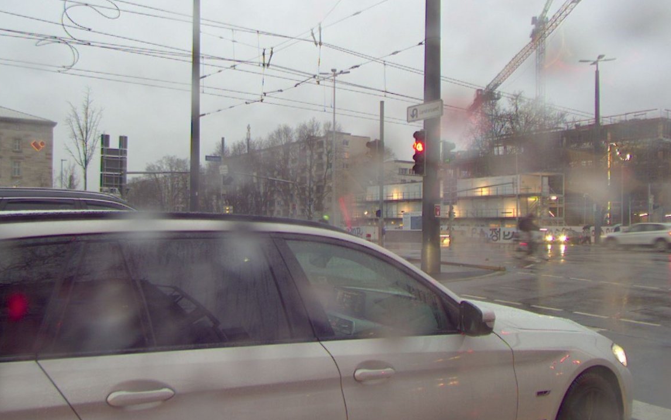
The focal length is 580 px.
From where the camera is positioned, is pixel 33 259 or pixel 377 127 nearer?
pixel 33 259

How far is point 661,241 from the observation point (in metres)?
34.7

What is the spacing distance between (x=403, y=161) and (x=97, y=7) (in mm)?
13999

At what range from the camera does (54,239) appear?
1884 mm

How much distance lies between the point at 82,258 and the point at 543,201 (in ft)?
269

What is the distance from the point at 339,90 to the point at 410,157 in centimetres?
251

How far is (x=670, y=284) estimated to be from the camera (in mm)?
13608

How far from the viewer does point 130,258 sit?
2.02 meters

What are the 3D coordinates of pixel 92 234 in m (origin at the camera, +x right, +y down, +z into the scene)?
(-0.85, 0.08, 1.94)

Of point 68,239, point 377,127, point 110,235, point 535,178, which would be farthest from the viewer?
point 535,178

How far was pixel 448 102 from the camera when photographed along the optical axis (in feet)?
48.7

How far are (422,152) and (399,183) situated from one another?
0.97 m

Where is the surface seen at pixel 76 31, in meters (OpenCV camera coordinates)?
(-0.87, -0.58, 1.86)

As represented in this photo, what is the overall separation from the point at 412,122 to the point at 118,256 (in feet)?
45.3

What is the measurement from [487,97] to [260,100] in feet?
34.5

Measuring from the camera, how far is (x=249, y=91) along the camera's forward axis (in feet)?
74.9

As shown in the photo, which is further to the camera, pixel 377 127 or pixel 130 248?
pixel 377 127

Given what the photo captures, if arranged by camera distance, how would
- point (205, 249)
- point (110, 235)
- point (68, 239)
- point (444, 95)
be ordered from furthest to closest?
point (444, 95)
point (205, 249)
point (110, 235)
point (68, 239)

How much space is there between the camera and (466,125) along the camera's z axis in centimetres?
1507

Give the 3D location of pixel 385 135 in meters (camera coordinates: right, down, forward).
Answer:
(1.26, -1.86, 15.27)

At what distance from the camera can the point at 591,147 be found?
165ft

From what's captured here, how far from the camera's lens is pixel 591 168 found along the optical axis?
49992mm

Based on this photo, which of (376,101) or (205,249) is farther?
(376,101)
